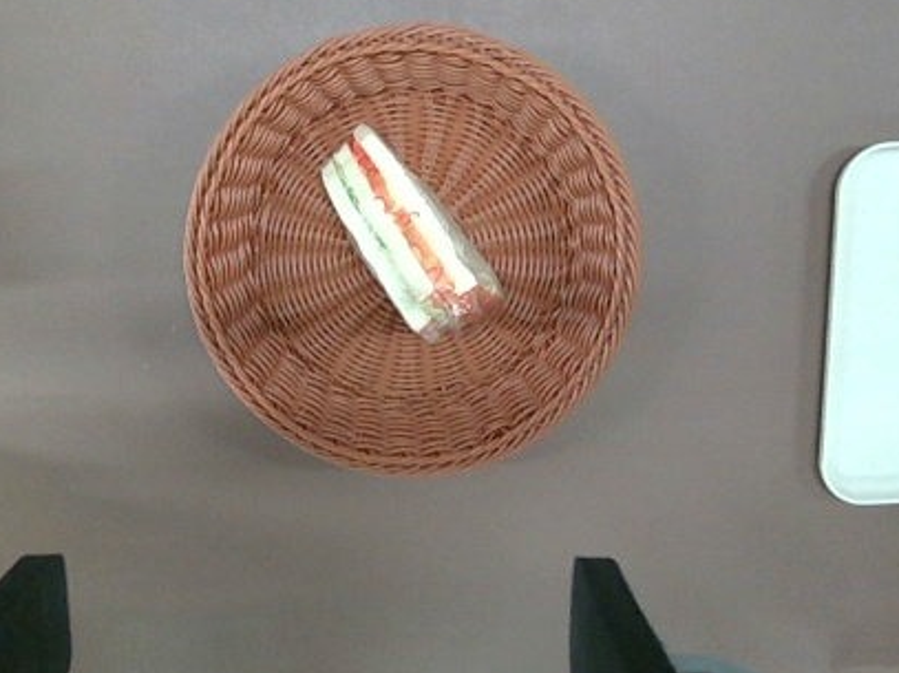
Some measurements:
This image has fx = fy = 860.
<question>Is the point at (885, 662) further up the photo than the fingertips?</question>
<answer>no</answer>
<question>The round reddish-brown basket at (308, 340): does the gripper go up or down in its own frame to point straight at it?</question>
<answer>down</answer>
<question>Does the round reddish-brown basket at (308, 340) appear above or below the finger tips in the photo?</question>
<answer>above</answer>
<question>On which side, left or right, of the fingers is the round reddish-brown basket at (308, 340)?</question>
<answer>left</answer>
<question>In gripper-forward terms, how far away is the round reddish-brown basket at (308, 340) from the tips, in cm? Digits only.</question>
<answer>43.7</answer>
